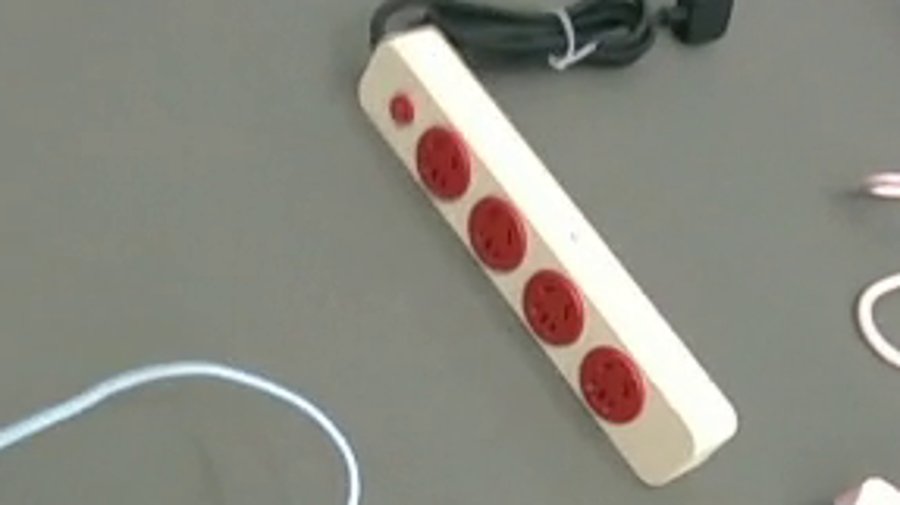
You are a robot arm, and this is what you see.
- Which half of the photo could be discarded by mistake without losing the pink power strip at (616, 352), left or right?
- left
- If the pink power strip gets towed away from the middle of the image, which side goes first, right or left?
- right
